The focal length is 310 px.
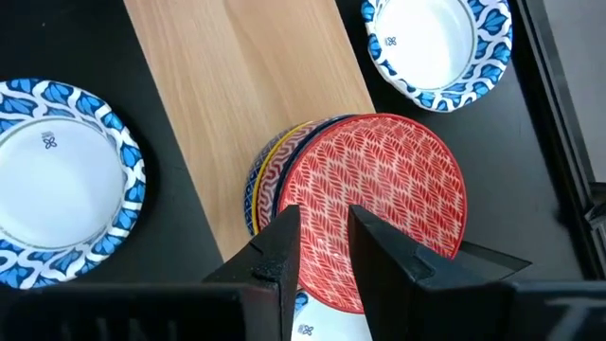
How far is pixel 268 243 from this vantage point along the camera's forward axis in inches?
2.94

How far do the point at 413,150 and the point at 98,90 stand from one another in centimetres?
31.8

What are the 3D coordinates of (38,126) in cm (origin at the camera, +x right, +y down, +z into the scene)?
(-26.3, -4.3, 30.3)

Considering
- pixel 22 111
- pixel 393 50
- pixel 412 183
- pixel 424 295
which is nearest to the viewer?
pixel 424 295

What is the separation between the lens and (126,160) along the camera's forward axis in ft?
0.93

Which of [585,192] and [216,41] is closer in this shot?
[216,41]

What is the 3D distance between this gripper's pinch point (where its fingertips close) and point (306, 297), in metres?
0.23

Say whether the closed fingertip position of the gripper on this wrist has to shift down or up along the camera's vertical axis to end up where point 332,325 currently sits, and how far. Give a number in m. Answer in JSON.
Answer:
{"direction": "down", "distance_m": 0.157}

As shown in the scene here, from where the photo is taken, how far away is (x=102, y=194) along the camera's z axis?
1.016 ft

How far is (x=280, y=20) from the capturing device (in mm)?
310

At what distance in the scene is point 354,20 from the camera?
1.208 ft

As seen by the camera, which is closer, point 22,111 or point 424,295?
point 424,295

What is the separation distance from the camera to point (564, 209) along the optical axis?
0.41 m

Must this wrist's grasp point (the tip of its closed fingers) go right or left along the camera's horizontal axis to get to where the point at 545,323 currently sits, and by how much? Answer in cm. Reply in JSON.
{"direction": "right", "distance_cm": 1.9}

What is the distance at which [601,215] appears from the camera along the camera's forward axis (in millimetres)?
390

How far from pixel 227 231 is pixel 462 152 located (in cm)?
30.0

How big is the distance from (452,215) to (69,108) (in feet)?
1.11

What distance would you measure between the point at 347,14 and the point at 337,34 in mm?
68

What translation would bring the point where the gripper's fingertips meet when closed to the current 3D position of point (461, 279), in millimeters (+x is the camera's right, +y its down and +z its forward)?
(20, 3, -51)

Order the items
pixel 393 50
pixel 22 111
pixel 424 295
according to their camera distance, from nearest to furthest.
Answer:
pixel 424 295, pixel 22 111, pixel 393 50

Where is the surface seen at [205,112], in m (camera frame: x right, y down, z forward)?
(-0.092, -0.054, 0.294)

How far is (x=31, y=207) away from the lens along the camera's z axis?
30.1 centimetres

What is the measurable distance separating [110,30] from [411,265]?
1.251 ft

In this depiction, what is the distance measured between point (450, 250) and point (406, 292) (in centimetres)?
15.4

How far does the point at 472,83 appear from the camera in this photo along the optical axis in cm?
35.9

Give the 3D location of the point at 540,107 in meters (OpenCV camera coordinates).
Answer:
(0.318, -0.082, 0.406)

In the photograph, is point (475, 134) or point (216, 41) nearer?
point (216, 41)
